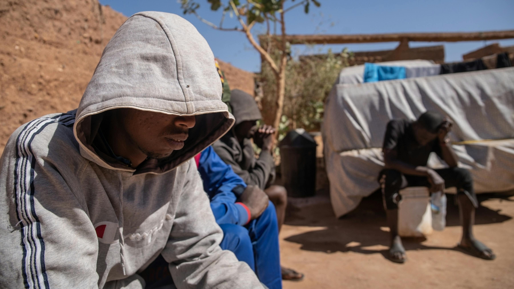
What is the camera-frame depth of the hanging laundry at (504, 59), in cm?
431.6
